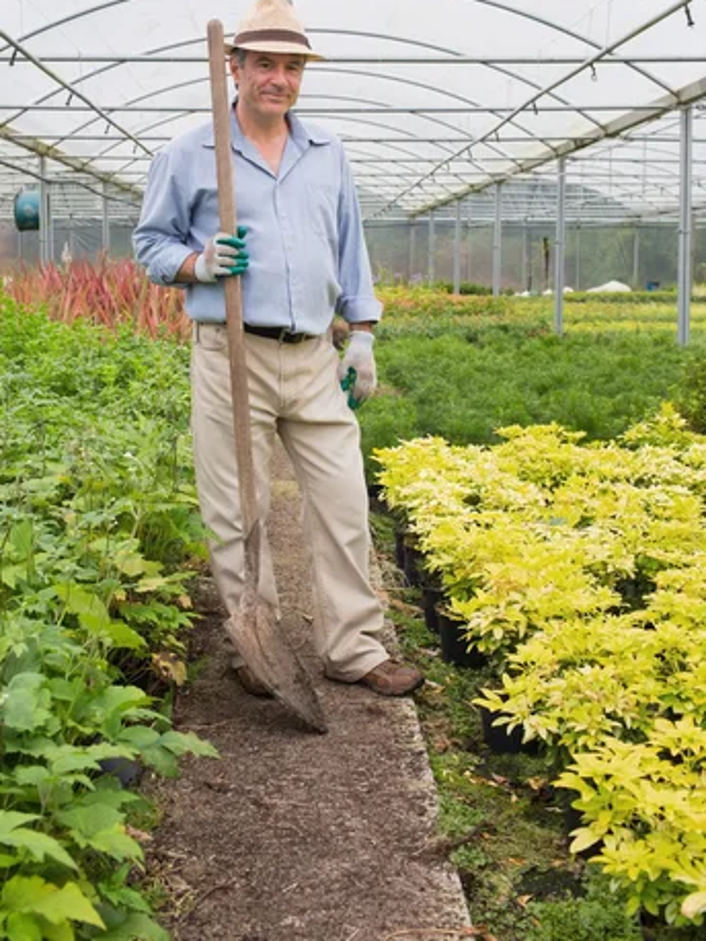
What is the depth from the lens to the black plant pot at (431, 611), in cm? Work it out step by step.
Edges: (431, 583), (429, 631)
Actual size across the line of sight: about 16.0 cm
Size in the image = sqrt((431 - 429)^2 + (631 - 583)^2) = 48 px
Focal length: about 1130 px
Depth = focal length * actual size / size in the image = 1130 * 16.0 / 48 = 376.7 cm
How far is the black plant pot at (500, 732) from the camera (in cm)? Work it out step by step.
Edges: (480, 715), (532, 746)
Actual size across the line of sight: about 14.7 cm
Size in the image = sqrt((532 - 480)^2 + (746 - 715)^2) = 61 px
Depth = focal length * actual size / size in the image = 1130 * 14.7 / 61 = 272.3 cm
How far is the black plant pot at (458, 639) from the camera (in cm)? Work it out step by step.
Edges: (439, 612), (479, 669)
Actual size across the line of sight: about 20.9 cm
Size in the image = sqrt((479 - 439)^2 + (669 - 612)^2) = 70 px
Depth = focal length * actual size / size in the image = 1130 * 20.9 / 70 = 337.4 cm
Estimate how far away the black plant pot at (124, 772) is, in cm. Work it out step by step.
Edges: (102, 760), (138, 784)
Actual size across the line of sight: about 8.8 cm
Size in the image = sqrt((138 - 102)^2 + (784 - 760)^2) = 43 px
Depth = focal length * actual size / size in the image = 1130 * 8.8 / 43 = 231.3 cm
